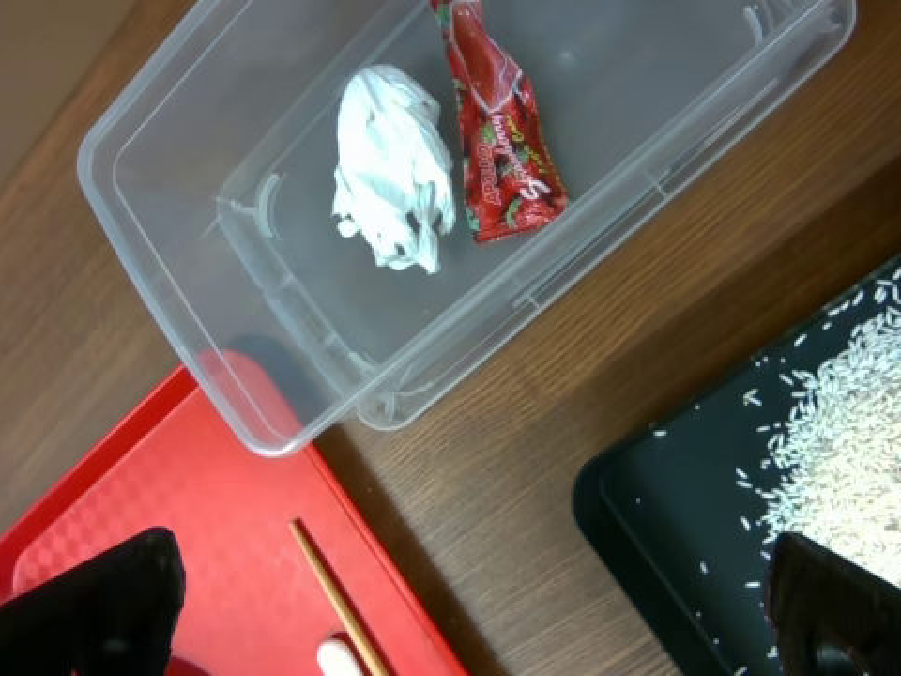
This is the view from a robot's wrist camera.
**Question:** From end to end, how long is the white tissue at x=393, y=169?
**Answer:** 100 mm.

**Question:** Please check if the white tissue at x=393, y=169's width goes beyond 100 mm.
**Answer:** No.

**Question:** Measure how far the red wrapper at x=513, y=188 and the black tray at x=659, y=500 are from each other.
**Answer:** 173 mm.

